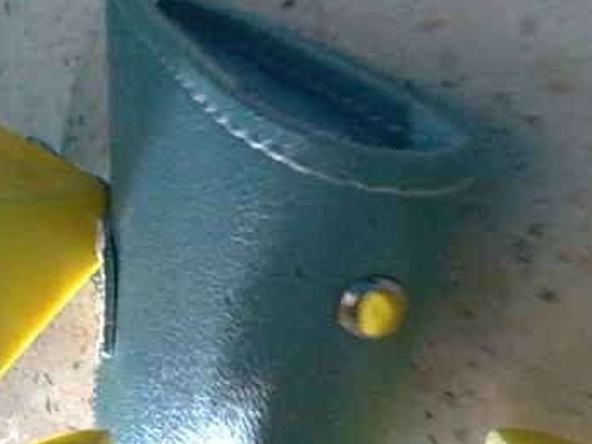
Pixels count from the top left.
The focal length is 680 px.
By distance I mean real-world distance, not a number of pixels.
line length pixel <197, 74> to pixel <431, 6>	3 centimeters
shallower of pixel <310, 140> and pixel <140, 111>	pixel <310, 140>
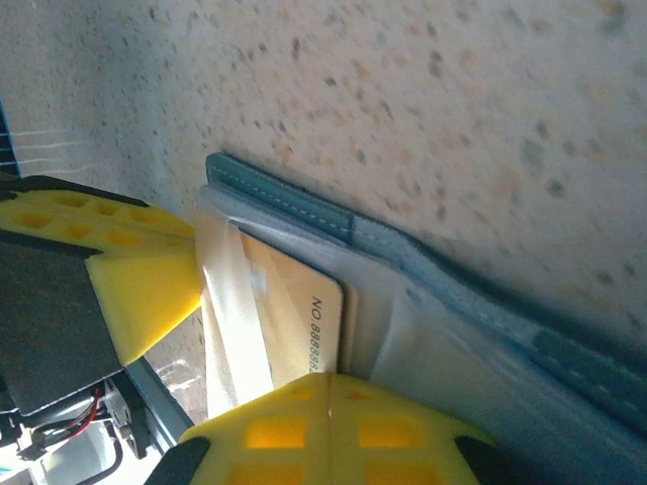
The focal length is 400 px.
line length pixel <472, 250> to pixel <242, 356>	7 centimeters
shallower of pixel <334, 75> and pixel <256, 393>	pixel <334, 75>
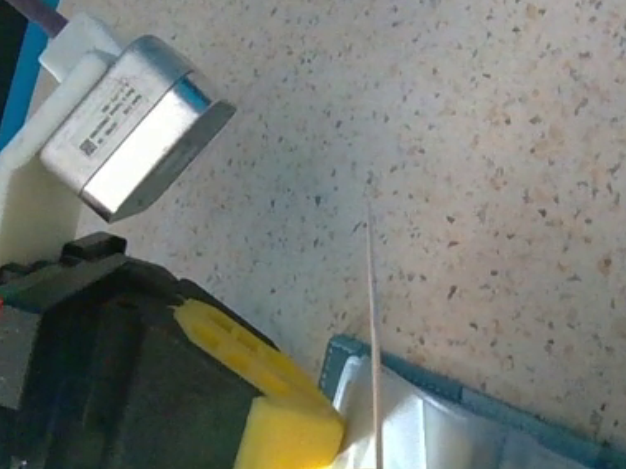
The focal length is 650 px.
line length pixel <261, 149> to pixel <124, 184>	12 centimeters
